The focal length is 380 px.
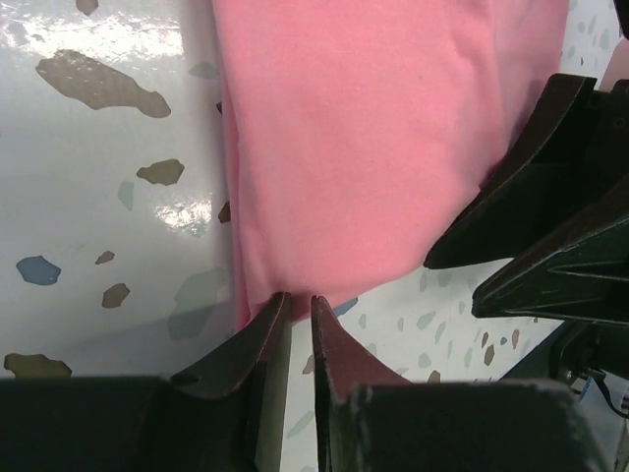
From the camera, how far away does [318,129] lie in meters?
0.14

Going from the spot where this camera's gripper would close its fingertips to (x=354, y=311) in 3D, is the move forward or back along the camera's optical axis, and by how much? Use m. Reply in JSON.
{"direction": "forward", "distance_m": 0.035}

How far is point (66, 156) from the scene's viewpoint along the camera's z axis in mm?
99

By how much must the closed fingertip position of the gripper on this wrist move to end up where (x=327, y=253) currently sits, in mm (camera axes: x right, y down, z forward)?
(11, -19, 5)

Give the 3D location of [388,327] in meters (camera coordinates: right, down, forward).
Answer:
(0.036, 0.047, 0.203)

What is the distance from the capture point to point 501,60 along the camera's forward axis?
186 mm

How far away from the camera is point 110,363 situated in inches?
4.65

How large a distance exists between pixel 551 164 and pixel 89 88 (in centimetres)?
20.5

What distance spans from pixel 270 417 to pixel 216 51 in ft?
0.34

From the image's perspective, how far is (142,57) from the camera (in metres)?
0.10

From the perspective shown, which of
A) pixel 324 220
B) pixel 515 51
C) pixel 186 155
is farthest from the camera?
pixel 515 51

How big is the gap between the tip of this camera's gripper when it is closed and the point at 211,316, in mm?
33

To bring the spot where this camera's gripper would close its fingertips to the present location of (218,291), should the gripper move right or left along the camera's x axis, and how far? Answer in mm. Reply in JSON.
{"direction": "left", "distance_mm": 28}

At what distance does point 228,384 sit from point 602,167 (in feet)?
0.67

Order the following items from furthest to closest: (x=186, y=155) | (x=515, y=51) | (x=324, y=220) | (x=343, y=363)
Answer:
(x=515, y=51) > (x=324, y=220) > (x=186, y=155) > (x=343, y=363)

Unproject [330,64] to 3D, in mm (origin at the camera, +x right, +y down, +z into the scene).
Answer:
(4, -62, 135)

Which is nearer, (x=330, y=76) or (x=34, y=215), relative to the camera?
(x=34, y=215)

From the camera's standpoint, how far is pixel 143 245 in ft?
0.38

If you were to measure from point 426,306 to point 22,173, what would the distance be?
7.56 inches

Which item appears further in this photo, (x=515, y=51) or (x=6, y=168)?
(x=515, y=51)

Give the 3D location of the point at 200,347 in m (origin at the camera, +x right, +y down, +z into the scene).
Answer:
(-0.043, 0.039, 0.136)

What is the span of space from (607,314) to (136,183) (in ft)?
0.67

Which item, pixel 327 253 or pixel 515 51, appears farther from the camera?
pixel 515 51

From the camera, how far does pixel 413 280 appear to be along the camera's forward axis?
0.21m

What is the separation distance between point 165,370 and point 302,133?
9.5 cm

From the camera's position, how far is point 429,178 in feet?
0.58

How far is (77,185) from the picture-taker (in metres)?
0.10
